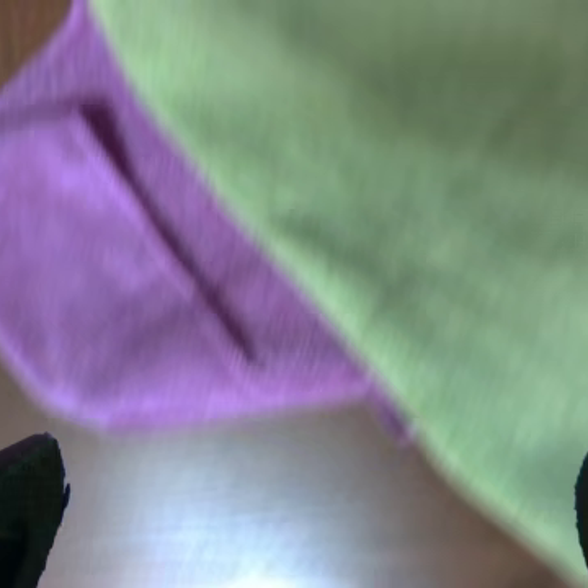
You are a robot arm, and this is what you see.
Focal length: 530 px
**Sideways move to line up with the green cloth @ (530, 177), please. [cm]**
right by 8.6

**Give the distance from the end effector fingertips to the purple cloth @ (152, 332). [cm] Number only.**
14.6

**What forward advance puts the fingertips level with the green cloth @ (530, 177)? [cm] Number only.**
14.4

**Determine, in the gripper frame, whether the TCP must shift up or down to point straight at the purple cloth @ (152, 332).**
down

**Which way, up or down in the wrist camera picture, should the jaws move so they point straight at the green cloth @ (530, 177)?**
up

